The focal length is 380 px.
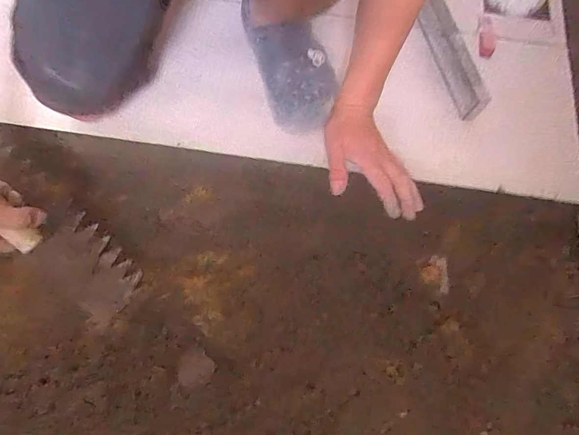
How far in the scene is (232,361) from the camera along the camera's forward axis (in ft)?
1.825

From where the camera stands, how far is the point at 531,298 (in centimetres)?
58.5

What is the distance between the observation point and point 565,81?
2.070 ft

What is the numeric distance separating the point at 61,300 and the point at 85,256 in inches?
2.92

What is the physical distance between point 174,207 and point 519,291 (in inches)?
22.11

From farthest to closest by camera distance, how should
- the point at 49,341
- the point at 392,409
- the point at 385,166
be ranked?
the point at 49,341
the point at 385,166
the point at 392,409

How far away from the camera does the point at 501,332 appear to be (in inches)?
22.73

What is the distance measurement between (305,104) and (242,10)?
0.683 ft

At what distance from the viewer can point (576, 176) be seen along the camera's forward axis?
1.856 ft

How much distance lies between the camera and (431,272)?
0.605 metres

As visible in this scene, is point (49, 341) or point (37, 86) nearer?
point (37, 86)

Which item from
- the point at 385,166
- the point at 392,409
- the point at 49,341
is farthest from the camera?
the point at 49,341

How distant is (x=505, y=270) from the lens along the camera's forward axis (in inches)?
23.94

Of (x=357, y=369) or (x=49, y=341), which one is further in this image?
(x=49, y=341)

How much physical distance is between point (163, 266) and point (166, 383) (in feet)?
0.569

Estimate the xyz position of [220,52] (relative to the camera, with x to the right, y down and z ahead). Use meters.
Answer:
(-0.113, -0.269, 0.620)

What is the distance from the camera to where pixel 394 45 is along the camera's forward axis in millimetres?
485

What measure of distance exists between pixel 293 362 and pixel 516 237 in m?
0.399

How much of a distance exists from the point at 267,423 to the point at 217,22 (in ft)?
1.992

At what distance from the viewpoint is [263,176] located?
616mm

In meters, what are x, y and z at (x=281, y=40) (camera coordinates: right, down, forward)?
(-0.012, -0.257, 0.552)

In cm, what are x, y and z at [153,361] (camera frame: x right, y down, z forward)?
(-19.4, 20.6, 54.4)

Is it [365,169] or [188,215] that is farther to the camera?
[188,215]
